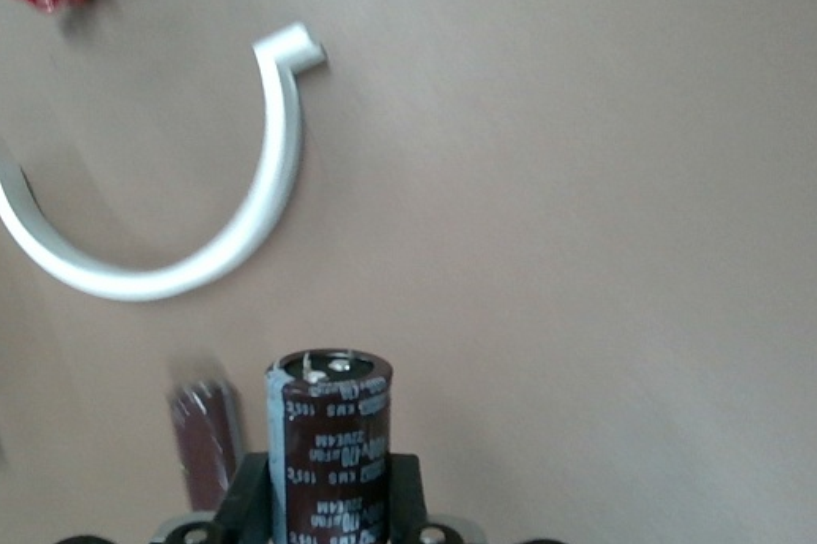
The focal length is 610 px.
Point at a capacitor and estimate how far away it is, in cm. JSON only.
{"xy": [327, 394], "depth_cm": 13.9}
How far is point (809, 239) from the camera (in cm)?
26.7
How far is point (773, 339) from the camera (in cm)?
27.4
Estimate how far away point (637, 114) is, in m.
0.27
